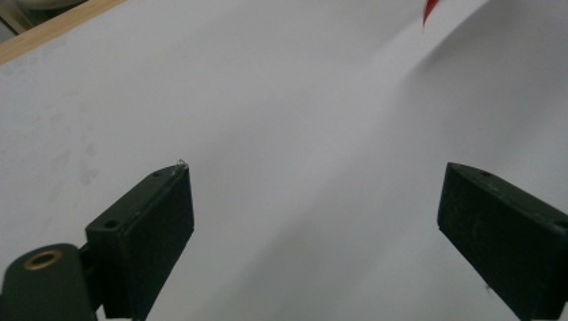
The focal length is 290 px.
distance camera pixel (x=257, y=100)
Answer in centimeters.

21.0 centimeters.

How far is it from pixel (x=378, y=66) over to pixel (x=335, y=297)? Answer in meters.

0.161 meters.

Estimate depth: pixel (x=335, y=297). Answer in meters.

0.139 meters.

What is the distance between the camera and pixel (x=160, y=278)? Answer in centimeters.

7.6 centimeters.

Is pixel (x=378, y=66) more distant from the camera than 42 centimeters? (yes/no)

No.

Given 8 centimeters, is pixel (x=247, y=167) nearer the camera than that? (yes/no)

No.

